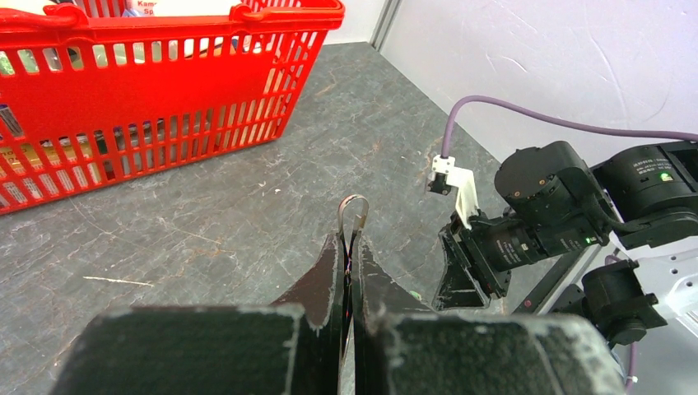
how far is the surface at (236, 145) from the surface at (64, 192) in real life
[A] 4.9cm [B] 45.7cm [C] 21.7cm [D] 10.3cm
C
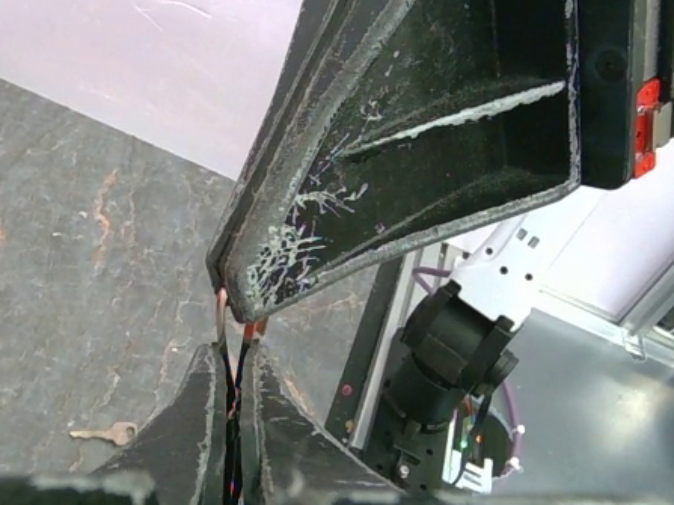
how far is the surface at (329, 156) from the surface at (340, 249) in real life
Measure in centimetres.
2.0cm
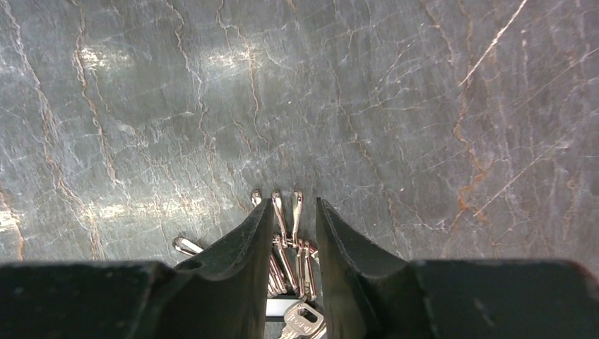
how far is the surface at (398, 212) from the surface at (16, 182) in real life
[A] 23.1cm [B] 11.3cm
A
